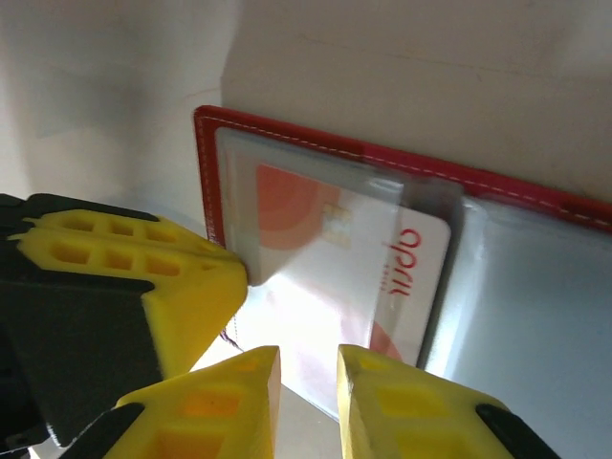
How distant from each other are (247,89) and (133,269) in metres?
0.061

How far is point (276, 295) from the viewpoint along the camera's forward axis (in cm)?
12.8

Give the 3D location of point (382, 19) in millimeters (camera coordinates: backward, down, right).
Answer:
(-79, -45, 17)

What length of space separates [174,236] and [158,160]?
41mm

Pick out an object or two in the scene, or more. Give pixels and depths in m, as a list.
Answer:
- card (325, 277): 0.110 m

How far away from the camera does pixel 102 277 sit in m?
0.096

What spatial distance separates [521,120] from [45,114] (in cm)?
22.9

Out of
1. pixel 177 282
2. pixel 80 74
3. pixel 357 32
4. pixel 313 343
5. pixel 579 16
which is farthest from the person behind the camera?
pixel 80 74

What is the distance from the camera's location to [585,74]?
0.207 ft

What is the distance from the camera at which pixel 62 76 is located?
17.5 centimetres

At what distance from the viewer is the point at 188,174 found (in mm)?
144

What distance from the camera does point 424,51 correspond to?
7.7cm

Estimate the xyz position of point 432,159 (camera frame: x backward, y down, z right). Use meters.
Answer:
(-0.084, -0.016, 0.029)

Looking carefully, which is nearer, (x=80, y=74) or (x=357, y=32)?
(x=357, y=32)

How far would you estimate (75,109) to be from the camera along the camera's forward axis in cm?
18.0

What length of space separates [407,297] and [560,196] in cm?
4.1

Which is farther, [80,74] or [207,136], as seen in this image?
[80,74]

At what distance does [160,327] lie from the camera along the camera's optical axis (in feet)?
0.331
